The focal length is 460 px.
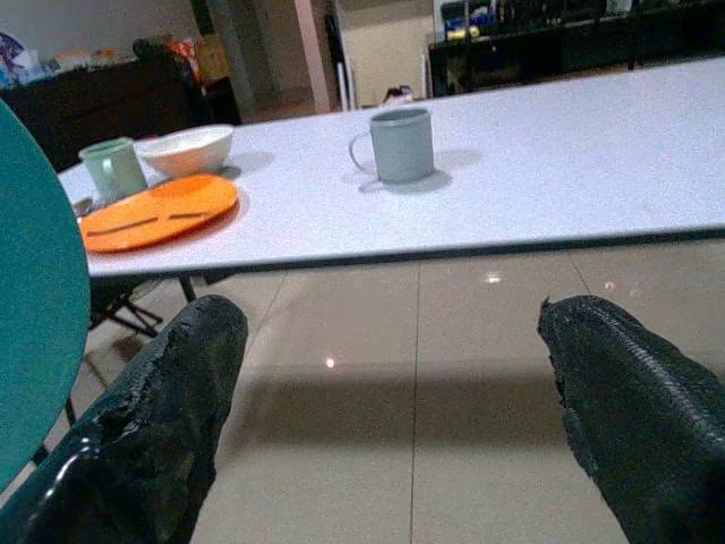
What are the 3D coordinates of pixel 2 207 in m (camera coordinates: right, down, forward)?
(-0.111, -0.018, 0.141)

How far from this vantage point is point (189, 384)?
2.87 inches

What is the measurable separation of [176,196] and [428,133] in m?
0.379

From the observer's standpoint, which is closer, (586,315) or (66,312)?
(586,315)

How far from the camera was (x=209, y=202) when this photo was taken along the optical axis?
63.9 cm

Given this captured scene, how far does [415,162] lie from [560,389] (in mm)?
526

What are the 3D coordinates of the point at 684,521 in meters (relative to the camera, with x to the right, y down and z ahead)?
(0.043, 0.034, 0.061)

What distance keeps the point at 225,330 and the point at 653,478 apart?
75 mm

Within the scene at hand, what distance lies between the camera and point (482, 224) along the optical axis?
46.2 centimetres

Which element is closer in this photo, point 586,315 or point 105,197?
point 586,315

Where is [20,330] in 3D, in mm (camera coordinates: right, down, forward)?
(-117, 21, 156)

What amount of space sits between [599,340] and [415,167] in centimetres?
53.6

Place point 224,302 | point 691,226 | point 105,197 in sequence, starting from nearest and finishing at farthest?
point 224,302 < point 691,226 < point 105,197

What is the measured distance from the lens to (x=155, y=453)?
0.062 metres

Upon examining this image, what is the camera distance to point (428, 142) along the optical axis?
60.1cm

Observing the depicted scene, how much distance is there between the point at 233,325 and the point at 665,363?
7.6cm

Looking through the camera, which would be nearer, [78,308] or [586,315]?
[586,315]

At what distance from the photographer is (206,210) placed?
61.6 centimetres

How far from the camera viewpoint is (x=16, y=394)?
14.8 centimetres

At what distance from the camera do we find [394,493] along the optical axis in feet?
3.042

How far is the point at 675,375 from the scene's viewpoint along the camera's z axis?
0.217 ft

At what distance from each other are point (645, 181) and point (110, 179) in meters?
0.735

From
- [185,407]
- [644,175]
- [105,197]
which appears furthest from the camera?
[105,197]
